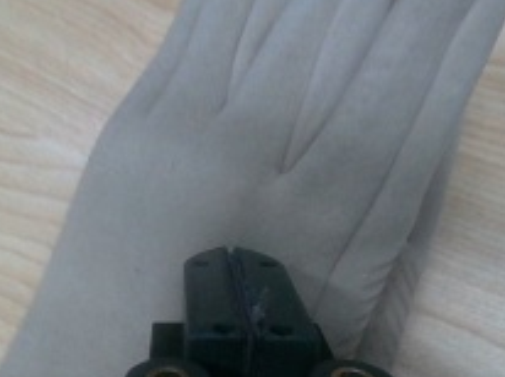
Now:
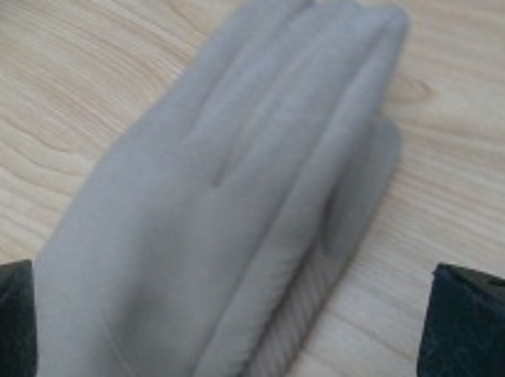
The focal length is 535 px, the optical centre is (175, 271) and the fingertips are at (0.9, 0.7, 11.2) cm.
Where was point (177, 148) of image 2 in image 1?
[216, 124]
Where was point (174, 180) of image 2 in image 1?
[221, 167]
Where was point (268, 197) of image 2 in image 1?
[363, 185]
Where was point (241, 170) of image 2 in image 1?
[319, 149]
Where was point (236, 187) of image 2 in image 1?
[315, 173]
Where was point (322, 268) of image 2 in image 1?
[410, 259]
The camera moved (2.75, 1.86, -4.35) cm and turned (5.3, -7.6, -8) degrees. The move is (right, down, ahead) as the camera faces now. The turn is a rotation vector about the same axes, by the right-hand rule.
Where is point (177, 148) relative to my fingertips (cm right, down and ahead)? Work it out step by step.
Same point in image 1: (216, 124)
Lens distortion: small
Without the rotation = (216, 124) rotated by (-5.3, 7.6, 8) degrees = (304, 185)
Parallax in x = 304 - 177 = 127 px
Pixels from centre = 304 - 175 = 129 px
Depth = (focal length * move right - pixels from centre * move ahead) / parallax = (535 * 2.75 - 129 * (-4.35)) / 127 = (1471.25 - (-561.15)) / 127 = 2032.4 / 127 = 16.0 cm
Right of the camera = (x - centre x) * depth / focal length = (177 - 175) * 16.0 / 535 = 0.1 cm
Down from the camera = (y - centre y) * depth / focal length = (148 - 271) * 16.0 / 535 = -3.7 cm
Offset = (right, down, depth) - fingertips = (0.1, -3.7, 16.0) - (0.9, 0.7, 11.2) = (-0.8, -4.4, 4.8) cm
Is that point where the fingertips would close? no
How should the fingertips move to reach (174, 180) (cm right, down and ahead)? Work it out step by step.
Same point in image 1: (221, 167)
Lens distortion: small
Without the rotation = (221, 167) rotated by (-5.3, 7.6, 8) degrees = (303, 228)
Parallax in x = 303 - 174 = 129 px
Pixels from centre = 303 - 175 = 128 px
Depth = (focal length * move right - pixels from centre * move ahead) / parallax = (535 * 2.75 - 128 * (-4.35)) / 129 = (1471.25 - (-556.8)) / 129 = 2028.05 / 129 = 15.7 cm
Right of the camera = (x - centre x) * depth / focal length = (174 - 175) * 15.7 / 535 = 0.0 cm
Down from the camera = (y - centre y) * depth / focal length = (180 - 271) * 15.7 / 535 = -2.7 cm
Offset = (right, down, depth) - fingertips = (0.0, -2.7, 15.7) - (0.9, 0.7, 11.2) = (-0.9, -3.4, 4.5) cm
Is that point where the fingertips would close? no
